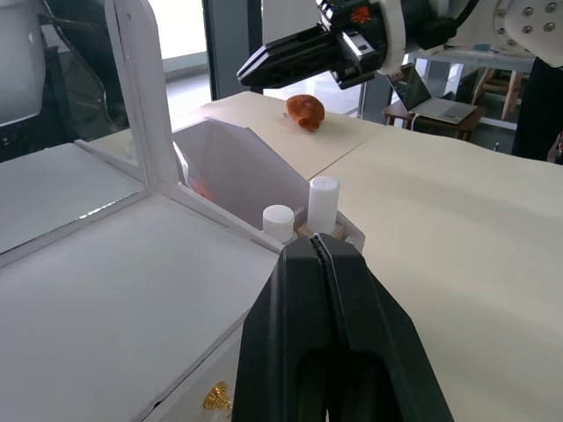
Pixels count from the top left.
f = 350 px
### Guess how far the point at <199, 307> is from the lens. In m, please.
0.183 metres.

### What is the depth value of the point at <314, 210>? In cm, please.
27.6 centimetres.

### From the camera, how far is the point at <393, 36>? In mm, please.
230 millimetres.

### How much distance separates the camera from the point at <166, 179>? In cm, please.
23.0 centimetres.

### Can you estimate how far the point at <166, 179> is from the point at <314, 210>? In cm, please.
11.4 centimetres.

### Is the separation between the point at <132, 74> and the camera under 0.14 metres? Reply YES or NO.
NO.

